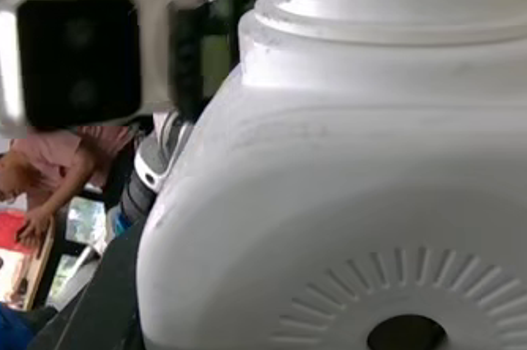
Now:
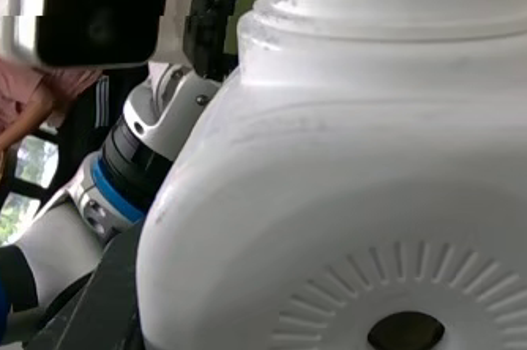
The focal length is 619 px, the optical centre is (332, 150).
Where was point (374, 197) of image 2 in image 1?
moved
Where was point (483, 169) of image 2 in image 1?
moved
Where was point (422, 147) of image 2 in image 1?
moved
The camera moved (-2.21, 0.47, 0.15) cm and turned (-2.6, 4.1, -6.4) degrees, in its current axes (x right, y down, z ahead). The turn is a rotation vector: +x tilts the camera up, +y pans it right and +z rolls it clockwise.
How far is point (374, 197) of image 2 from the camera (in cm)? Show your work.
Same point in image 1: it moved, so can't triangulate
Depth ≈ 5.8 cm
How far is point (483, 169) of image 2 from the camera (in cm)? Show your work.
Same point in image 1: it moved, so can't triangulate
Depth ≈ 5.8 cm
